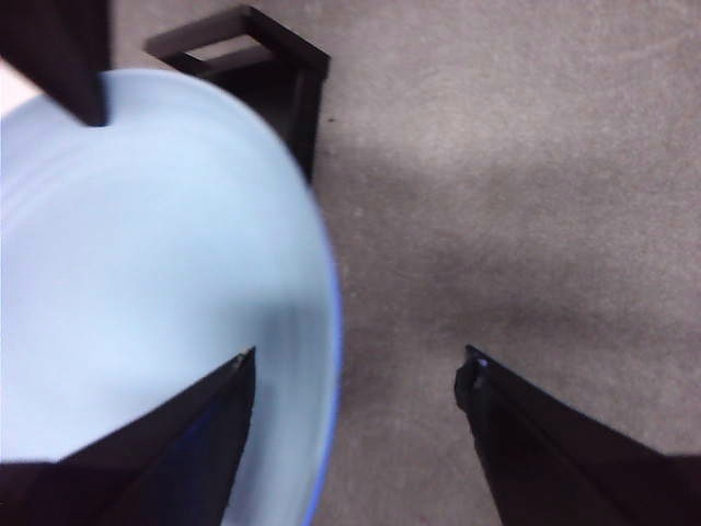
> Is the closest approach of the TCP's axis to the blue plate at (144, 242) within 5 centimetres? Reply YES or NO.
NO
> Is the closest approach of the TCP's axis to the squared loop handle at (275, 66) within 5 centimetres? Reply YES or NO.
NO
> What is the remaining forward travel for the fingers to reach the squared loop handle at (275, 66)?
27.6 centimetres
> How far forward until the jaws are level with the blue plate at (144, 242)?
5.7 centimetres
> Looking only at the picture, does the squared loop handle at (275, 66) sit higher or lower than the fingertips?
higher
